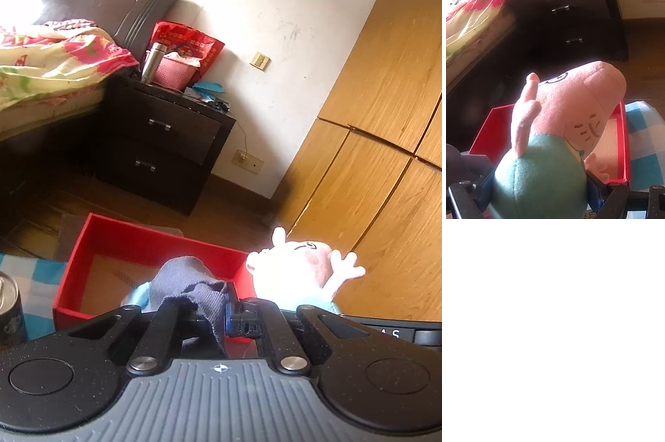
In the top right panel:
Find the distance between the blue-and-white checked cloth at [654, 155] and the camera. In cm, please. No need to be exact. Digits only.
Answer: 28
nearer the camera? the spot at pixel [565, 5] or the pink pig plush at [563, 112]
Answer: pink pig plush at [563, 112]
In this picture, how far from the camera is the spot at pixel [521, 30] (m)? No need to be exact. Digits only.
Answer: 1.02
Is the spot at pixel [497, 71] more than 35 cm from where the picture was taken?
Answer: Yes.
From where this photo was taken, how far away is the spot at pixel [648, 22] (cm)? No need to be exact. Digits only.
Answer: 106
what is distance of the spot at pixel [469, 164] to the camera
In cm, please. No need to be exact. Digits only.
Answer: 18
